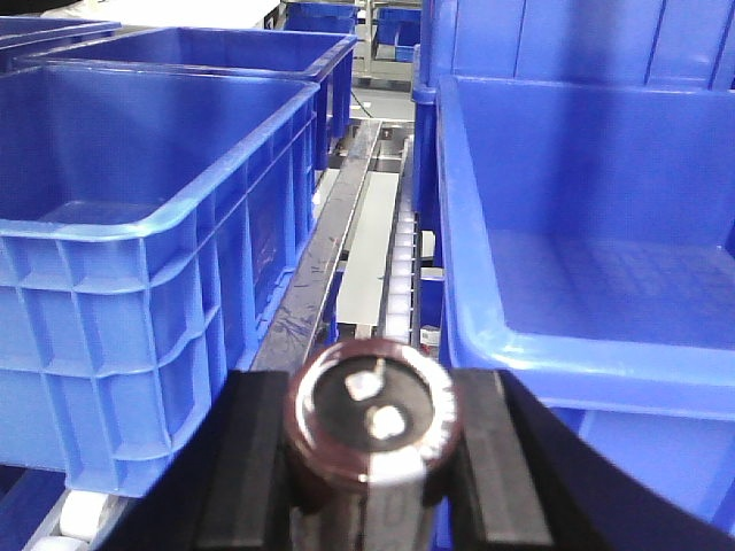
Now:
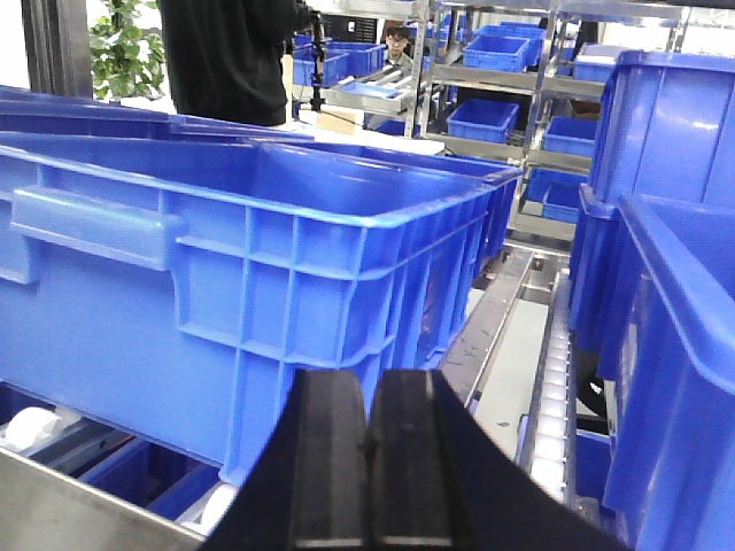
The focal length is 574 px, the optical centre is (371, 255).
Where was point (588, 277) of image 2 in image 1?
[422, 165]
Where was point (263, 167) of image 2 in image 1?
[55, 91]
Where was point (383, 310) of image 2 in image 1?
[195, 293]
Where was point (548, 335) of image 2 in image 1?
[396, 218]
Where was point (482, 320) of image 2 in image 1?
[329, 225]
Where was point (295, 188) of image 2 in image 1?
[101, 112]
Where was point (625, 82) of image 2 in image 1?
out of view
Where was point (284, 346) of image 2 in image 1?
[90, 363]
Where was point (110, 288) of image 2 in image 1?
out of view
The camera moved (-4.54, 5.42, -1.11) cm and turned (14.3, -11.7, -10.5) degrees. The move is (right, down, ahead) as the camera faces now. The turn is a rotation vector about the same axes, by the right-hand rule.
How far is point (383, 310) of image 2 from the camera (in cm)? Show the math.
Same point in image 1: (195, 293)
Lens distortion: small
With the camera's turn undone = (195, 293) rotated by (-14.3, 11.7, 10.5) degrees = (295, 414)
Shift in y = 414 - 310 = 104 px
Pixels from centre = 414 - 255 = 159 px
Depth = (focal length * move down - pixels from centre * move ahead) / shift = (574 * 5.42 - 159 * (-1.11)) / 104 = (3111.08 - (-176.49)) / 104 = 3287.57 / 104 = 31.6 cm
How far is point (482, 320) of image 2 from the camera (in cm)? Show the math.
Same point in image 1: (329, 225)
Lens distortion: small
With the camera's turn undone = (329, 225) rotated by (-14.3, 11.7, 10.5) degrees = (440, 373)
Shift in y = 373 - 320 = 53 px
Pixels from centre = 373 - 255 = 118 px
Depth = (focal length * move down - pixels from centre * move ahead) / shift = (574 * 5.42 - 118 * (-1.11)) / 53 = (3111.08 - (-130.98)) / 53 = 3242.06 / 53 = 61.2 cm
